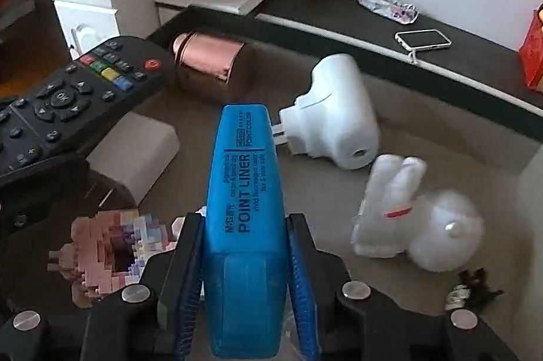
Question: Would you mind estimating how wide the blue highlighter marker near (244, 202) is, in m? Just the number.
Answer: 0.024

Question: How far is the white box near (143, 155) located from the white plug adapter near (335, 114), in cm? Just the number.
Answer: 10.9

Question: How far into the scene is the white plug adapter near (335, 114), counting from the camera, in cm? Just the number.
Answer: 19.3

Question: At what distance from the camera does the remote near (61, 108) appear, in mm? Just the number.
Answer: 134

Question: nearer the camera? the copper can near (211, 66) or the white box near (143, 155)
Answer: white box

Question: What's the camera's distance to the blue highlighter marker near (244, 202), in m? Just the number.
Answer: 0.111

